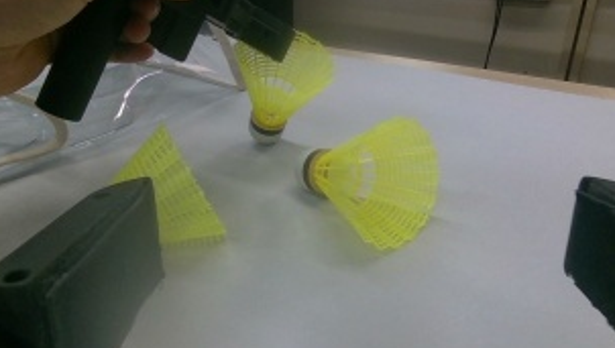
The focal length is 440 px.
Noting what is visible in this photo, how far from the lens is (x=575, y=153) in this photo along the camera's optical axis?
29.3 cm

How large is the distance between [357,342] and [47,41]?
0.696 feet

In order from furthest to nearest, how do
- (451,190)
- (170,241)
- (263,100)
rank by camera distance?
(263,100), (451,190), (170,241)

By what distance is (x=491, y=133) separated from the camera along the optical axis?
327mm

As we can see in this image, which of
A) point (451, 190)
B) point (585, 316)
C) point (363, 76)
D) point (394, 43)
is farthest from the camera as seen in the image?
point (394, 43)

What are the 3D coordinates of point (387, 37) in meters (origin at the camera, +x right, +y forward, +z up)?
(0.322, 1.741, 0.545)

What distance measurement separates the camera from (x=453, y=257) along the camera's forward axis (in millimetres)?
212

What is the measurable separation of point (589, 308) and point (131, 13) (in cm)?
26.0

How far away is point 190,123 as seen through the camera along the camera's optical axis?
0.374 metres

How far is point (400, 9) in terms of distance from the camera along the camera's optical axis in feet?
5.464

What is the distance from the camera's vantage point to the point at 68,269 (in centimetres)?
6.4

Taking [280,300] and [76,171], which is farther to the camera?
[76,171]

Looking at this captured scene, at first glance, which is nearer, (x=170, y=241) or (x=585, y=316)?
(x=585, y=316)

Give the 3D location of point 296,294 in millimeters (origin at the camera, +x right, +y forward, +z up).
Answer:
(-5, 198, -53)

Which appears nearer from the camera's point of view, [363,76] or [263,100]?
[263,100]

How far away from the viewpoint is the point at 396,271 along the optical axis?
0.677 ft

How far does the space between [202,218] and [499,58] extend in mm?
1555

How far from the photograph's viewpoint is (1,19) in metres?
0.183

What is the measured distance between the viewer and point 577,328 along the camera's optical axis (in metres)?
0.171

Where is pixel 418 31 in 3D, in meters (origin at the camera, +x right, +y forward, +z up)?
(0.424, 1.657, 0.544)

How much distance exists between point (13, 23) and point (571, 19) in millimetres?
1569

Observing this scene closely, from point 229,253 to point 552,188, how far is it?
0.630ft
